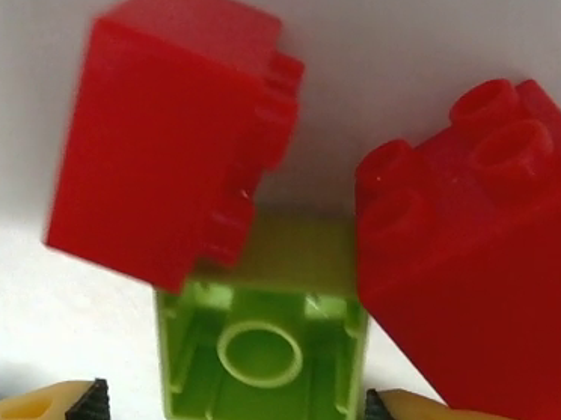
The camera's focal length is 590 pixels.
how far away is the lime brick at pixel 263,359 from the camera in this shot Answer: 3.8 in
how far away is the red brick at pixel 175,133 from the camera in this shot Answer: 2.6 in
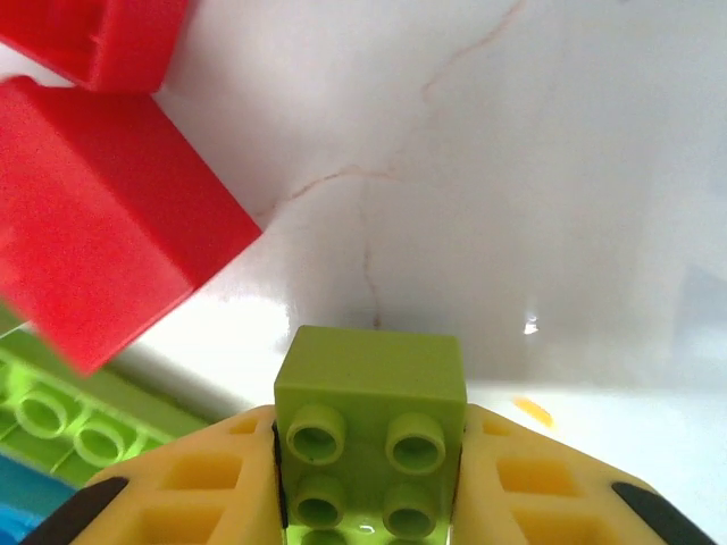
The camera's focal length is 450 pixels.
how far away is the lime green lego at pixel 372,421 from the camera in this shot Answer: 2.9 in
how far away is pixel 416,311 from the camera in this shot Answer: 4.0 in
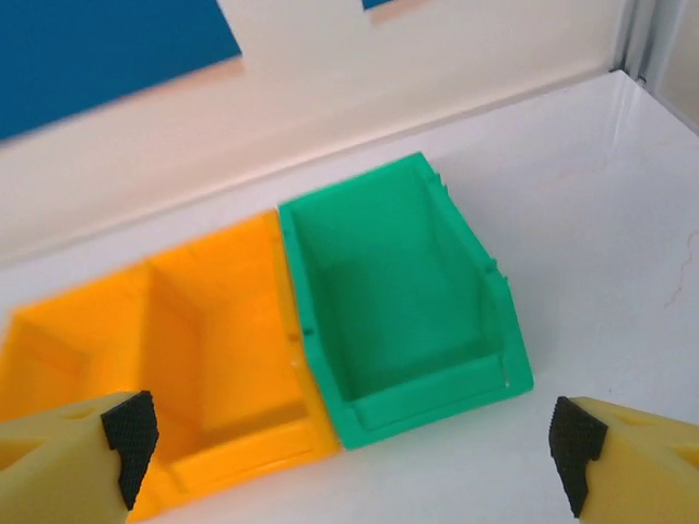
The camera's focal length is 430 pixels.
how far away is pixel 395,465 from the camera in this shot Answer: 10.9 in
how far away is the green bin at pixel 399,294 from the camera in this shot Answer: 13.8 in
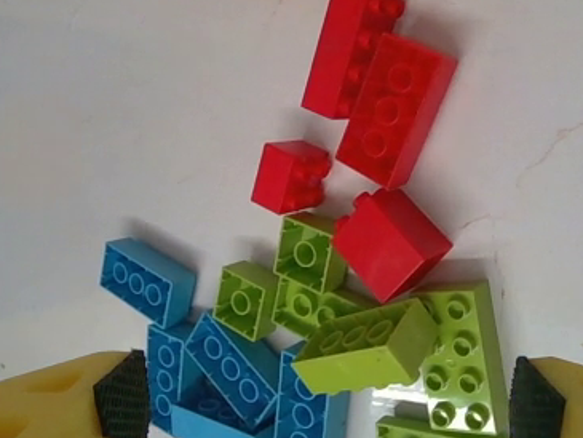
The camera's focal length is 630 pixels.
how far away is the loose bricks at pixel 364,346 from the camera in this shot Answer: 11.0 in
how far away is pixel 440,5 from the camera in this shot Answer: 11.0 in
